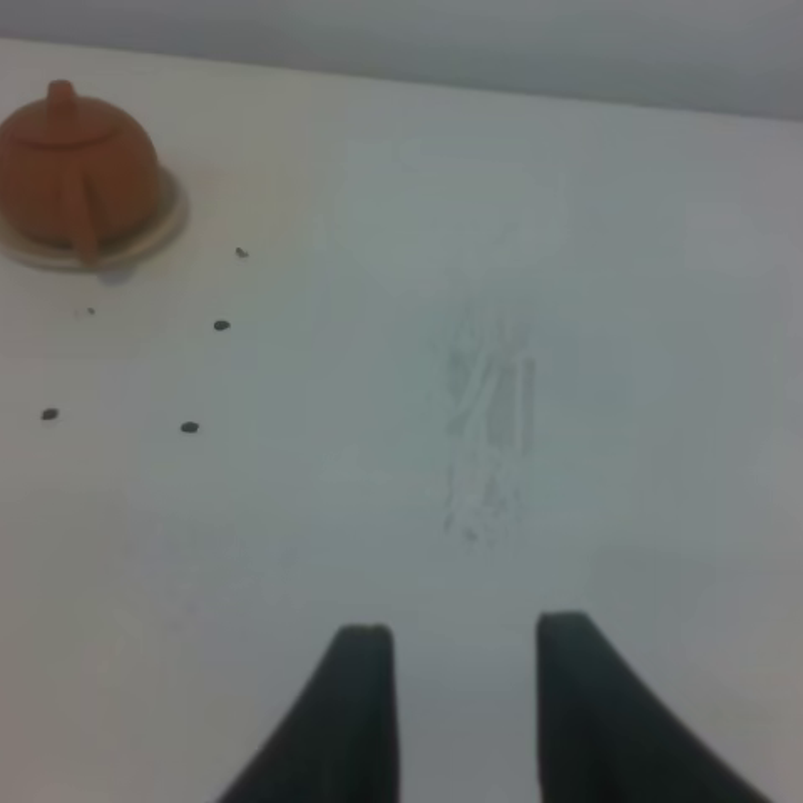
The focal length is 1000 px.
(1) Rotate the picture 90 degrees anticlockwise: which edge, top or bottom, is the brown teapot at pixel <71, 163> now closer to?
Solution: Bottom
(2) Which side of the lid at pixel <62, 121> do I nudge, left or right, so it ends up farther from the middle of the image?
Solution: Right
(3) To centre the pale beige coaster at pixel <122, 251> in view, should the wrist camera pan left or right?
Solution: Left
